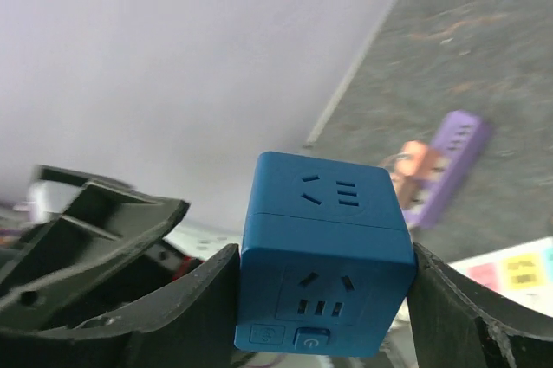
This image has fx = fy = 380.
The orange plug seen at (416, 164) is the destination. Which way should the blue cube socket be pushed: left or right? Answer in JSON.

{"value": "right"}

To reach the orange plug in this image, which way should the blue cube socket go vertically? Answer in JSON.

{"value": "up"}

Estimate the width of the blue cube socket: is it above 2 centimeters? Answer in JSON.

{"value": true}

